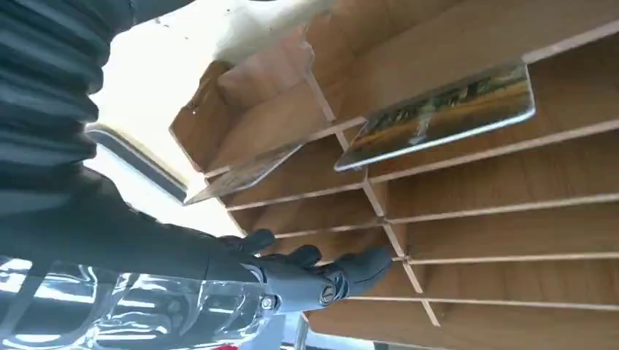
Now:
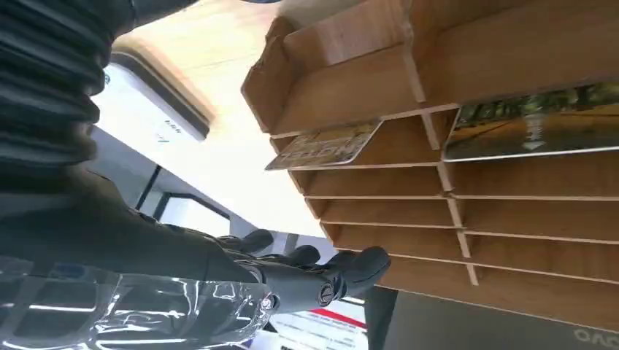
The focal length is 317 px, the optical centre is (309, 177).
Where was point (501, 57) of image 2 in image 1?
[403, 69]
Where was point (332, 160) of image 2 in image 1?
[240, 185]
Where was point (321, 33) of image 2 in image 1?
[250, 71]
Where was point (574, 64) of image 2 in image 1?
[464, 63]
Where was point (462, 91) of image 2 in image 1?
[368, 104]
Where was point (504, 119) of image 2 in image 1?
[400, 122]
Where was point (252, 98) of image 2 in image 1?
[182, 137]
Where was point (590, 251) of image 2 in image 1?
[545, 273]
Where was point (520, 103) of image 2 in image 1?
[418, 107]
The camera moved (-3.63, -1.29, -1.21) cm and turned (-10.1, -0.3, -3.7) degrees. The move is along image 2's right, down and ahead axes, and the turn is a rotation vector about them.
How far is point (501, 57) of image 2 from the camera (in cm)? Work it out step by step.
Same point in image 1: (403, 69)
Lens distortion: small
Corrected for the turn = (403, 69) rotated by (10.1, 0.3, 3.7) degrees = (422, 9)
Parallax in x = 422 - 501 = -79 px
Pixels from centre = 422 - 309 = 113 px
Depth = (focal length · move right - pixels from centre · move ahead) / parallax = (317 · (-3.63) - 113 · (-1.21)) / (-79) = (-1150.71 - (-136.73)) / (-79) = -1013.98 / (-79) = 12.8 cm
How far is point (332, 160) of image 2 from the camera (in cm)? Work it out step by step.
Same point in image 1: (240, 185)
Lens distortion: small
Corrected for the turn = (240, 185) rotated by (10.1, 0.3, 3.7) degrees = (242, 124)
Parallax in x = 242 - 332 = -90 px
Pixels from centre = 242 - 309 = -67 px
Depth = (focal length · move right - pixels from centre · move ahead) / parallax = (317 · (-3.63) - (-67) · (-1.21)) / (-90) = (-1150.71 - 81.07) / (-90) = -1231.78 / (-90) = 13.7 cm
